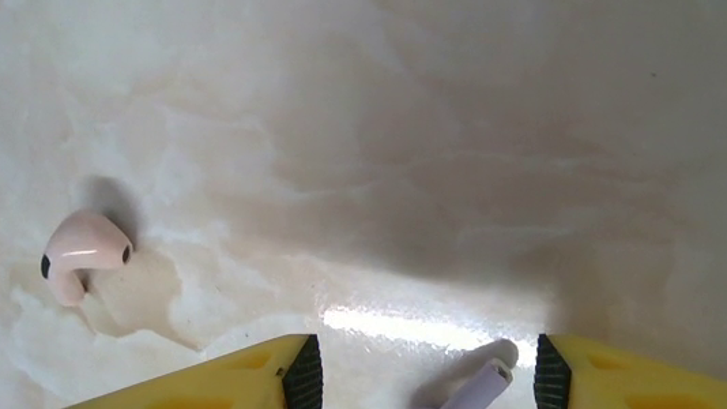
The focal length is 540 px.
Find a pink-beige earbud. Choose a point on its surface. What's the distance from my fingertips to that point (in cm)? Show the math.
Where the fingertips would meet: at (430, 361), depth ≈ 9.3 cm
Pink-beige earbud: at (86, 241), depth ≈ 11.9 cm
Forward = object depth − fingertip depth = 11.9 − 9.3 = 2.6 cm
Right of the fingertips ≈ -7.7 cm
Down from the fingertips ≈ -1.7 cm
Total distance = √(forward² + right² + down²) = √(2.6² + (-7.7)² + (-1.7)²) = 8.3 cm
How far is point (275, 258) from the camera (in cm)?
11.7
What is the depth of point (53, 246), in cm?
11.9
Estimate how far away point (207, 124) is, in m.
0.114
